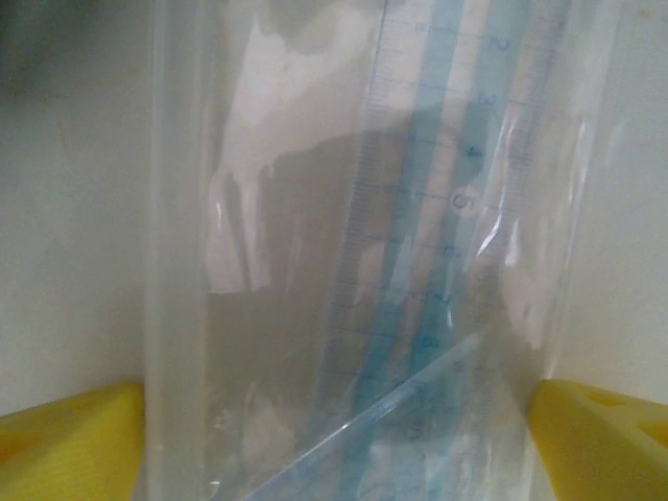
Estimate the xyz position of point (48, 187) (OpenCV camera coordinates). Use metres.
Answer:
(-0.057, -0.012, 0.081)

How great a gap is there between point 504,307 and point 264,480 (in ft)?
0.222

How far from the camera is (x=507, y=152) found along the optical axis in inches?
3.16

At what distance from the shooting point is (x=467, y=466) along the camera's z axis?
0.095 meters

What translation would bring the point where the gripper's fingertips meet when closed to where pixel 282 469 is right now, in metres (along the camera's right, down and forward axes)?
(-0.014, 0.016, 0.001)

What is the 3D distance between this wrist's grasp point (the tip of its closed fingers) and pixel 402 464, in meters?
0.021

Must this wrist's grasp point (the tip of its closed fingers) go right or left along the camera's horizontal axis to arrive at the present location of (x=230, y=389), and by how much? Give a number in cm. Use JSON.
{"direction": "left", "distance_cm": 2.5}

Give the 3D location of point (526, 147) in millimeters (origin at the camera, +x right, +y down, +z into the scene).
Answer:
(37, -20, 79)

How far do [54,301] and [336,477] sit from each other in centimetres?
7.4

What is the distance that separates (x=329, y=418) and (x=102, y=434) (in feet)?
0.149

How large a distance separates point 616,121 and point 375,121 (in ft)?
0.150

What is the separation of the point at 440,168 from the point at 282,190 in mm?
32

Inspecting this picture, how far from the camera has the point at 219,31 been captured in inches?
2.96

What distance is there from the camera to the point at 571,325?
0.086 meters

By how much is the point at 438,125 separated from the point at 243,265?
0.048m

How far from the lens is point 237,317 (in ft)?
0.289

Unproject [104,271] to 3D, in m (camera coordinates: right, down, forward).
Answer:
(-0.048, 0.005, 0.085)

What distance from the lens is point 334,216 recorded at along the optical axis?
0.082m

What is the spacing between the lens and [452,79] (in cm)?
7.8

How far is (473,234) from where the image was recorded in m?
0.084

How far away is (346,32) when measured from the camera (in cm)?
7.5
